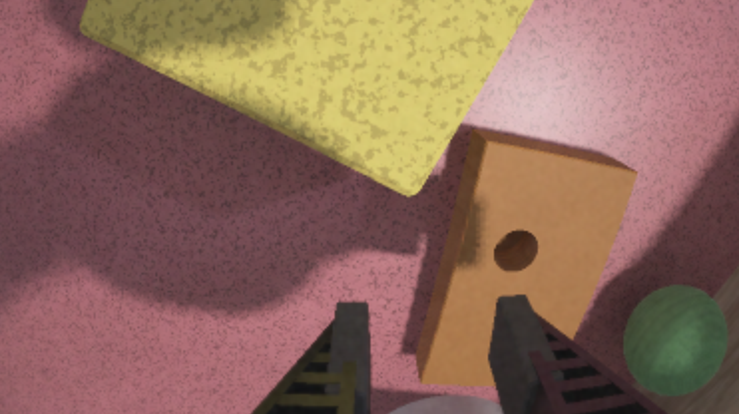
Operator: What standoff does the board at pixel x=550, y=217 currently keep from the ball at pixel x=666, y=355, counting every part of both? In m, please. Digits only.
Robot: 0.022
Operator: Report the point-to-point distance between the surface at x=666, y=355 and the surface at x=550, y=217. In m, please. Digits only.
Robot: 0.064
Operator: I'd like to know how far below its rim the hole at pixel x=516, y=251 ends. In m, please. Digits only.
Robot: 0.013
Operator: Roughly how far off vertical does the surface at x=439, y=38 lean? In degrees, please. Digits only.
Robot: 90
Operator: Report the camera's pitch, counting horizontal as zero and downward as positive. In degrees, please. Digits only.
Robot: 68
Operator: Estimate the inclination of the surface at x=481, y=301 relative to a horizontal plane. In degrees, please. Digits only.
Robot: 0
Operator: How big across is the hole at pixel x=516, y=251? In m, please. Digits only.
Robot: 0.013
